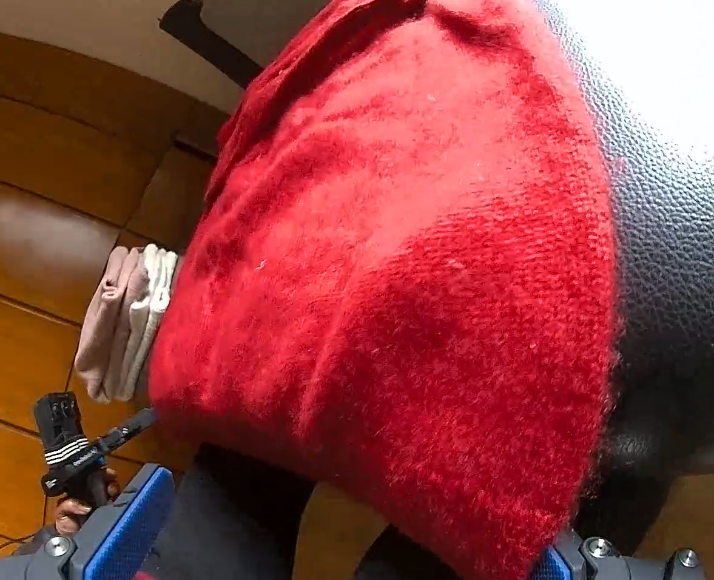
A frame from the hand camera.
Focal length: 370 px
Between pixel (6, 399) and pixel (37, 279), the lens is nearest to pixel (6, 399).
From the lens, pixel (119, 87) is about 49.1 in away.
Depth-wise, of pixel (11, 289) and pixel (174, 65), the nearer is pixel (11, 289).
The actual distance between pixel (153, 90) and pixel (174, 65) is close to 6.0 in.
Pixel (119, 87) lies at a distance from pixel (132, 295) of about 53.9 in.
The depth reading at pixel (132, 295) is 20.9 in.
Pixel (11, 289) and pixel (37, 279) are 4.1 in apart.
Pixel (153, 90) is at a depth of 53.5 in.
